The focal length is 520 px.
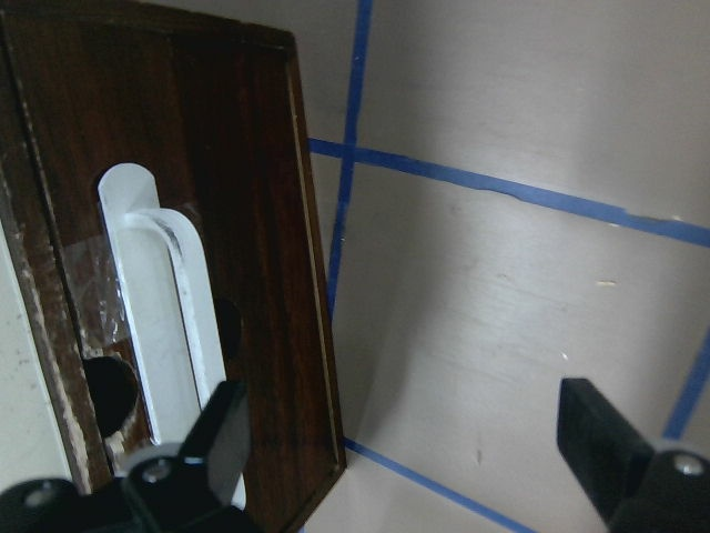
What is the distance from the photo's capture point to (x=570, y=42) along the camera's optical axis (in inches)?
10.77

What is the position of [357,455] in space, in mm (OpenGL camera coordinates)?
(-5, -158, -428)

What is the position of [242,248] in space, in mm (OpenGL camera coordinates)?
(-72, 10, -310)

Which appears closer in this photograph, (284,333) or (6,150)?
(6,150)

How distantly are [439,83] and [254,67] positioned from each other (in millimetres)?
112

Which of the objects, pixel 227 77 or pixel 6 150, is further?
pixel 227 77

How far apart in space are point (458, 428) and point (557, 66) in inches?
9.76

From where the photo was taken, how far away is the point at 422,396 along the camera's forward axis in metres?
0.38

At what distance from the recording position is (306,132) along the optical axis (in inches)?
14.19

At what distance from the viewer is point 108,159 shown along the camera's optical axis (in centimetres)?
22.7

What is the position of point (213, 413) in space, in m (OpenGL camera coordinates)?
(-0.036, -0.035, -0.123)

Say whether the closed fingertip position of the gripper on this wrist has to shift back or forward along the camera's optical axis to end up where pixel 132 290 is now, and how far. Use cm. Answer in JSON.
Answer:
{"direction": "forward", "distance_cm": 7.5}

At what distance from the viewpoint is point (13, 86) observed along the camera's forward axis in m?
0.19

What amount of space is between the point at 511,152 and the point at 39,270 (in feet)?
0.81

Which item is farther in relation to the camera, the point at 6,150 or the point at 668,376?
the point at 668,376

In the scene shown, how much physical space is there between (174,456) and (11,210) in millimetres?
140

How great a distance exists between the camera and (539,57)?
282 millimetres

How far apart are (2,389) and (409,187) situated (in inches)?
9.48

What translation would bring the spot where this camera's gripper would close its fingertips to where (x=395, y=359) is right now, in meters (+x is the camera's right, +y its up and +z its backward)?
(0.012, -0.031, -0.224)

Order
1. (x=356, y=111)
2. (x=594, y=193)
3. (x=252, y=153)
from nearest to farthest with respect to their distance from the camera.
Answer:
(x=594, y=193) → (x=252, y=153) → (x=356, y=111)

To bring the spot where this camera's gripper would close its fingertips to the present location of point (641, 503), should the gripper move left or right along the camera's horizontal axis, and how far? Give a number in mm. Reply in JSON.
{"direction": "right", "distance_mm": 33}

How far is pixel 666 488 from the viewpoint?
0.09 meters

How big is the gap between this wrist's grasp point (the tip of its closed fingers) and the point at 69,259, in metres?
0.15

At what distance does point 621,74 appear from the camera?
26.7 cm

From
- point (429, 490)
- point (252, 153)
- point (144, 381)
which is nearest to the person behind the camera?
point (144, 381)

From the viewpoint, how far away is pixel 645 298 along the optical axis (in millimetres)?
293

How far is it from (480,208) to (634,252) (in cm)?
8.9
